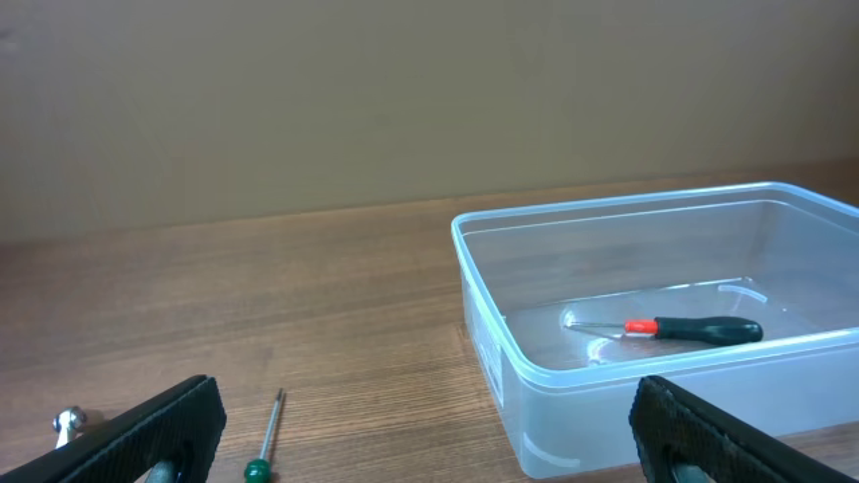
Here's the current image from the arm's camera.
In this photo, is the gripper on the left or the right side of the screwdriver located at (720, 330)?
[A] left
[B] right
Answer: [A]
If you had to move the container located at (741, 250) by hand to line it up with the gripper, which sideways direction in the image would you move it?
[A] left
[B] right
Answer: [A]
Is 5 in of forward travel too little to carry the fingertips to the point where they line up with the screwdriver located at (720, 330)?
[A] Yes
[B] No
Answer: [A]
From the screwdriver located at (720, 330), is the container located at (741, 250) down or up in the frame?
[A] down
[B] up
Answer: [B]
